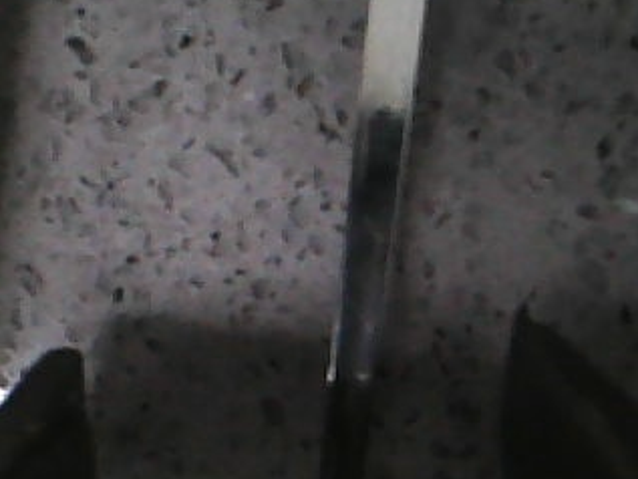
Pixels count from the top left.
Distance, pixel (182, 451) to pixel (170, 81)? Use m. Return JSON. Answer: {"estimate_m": 0.048}
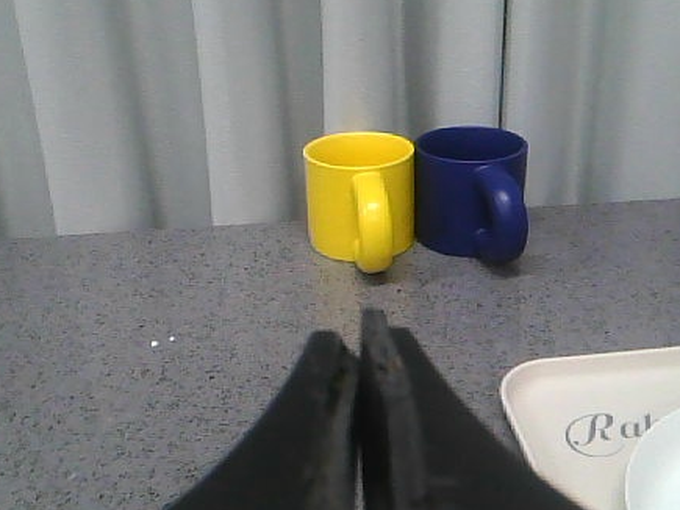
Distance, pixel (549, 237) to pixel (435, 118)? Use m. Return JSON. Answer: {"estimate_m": 0.139}
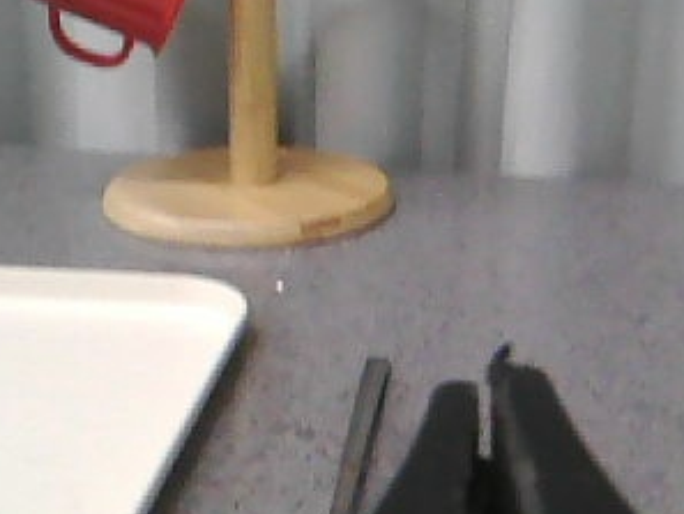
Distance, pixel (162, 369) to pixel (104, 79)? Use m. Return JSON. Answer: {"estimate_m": 0.329}
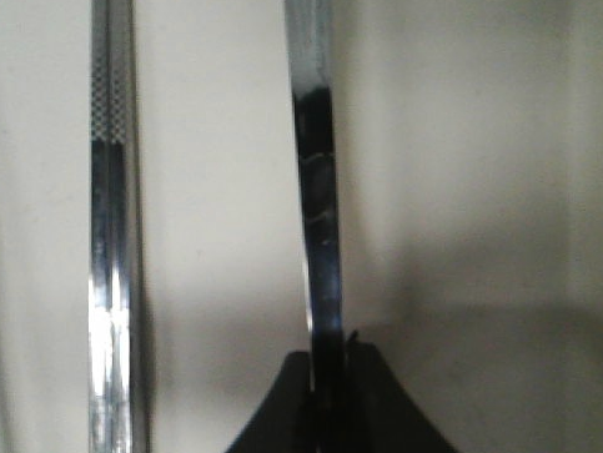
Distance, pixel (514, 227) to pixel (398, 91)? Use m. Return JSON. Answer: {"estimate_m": 0.036}
